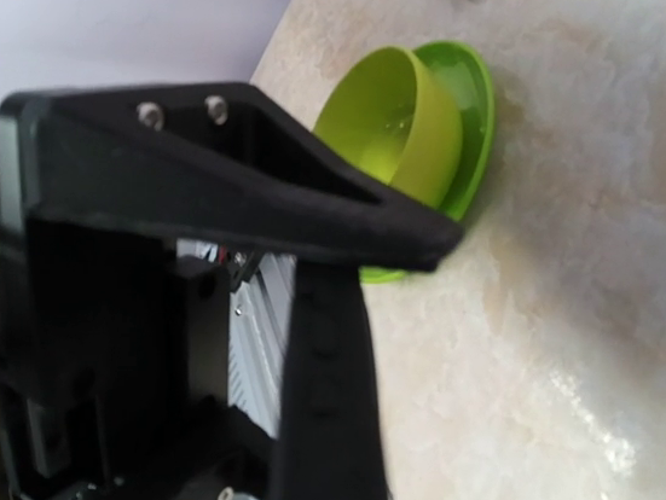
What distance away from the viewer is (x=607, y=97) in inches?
10.11

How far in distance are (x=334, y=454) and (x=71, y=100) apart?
0.261ft

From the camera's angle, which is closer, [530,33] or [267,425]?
[530,33]

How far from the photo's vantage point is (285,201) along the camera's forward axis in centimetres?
10.1

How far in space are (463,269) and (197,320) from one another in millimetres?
176

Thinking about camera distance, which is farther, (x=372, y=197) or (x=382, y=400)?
(x=382, y=400)

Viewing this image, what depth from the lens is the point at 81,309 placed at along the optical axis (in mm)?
131

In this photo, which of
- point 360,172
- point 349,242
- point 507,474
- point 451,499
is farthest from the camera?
point 451,499

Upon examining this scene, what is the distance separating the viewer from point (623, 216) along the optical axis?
234 millimetres

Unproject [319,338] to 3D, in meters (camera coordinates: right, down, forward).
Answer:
(-0.002, 0.012, 0.081)

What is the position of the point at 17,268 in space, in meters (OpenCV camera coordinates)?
(-0.064, 0.004, 0.117)

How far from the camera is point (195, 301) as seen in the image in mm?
164

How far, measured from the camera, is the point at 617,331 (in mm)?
222

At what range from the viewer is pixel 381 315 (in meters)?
0.36

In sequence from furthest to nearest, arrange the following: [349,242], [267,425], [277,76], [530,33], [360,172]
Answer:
[277,76] > [267,425] > [530,33] > [360,172] > [349,242]

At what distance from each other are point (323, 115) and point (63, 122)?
281 millimetres

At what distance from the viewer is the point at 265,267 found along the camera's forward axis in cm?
51.8

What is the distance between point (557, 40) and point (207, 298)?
228 mm

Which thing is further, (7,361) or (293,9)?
(293,9)

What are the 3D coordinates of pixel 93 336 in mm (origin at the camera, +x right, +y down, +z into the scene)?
(-55, 20, 136)

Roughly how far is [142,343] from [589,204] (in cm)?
19.1

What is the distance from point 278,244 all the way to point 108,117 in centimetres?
3.8

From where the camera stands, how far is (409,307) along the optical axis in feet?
1.11
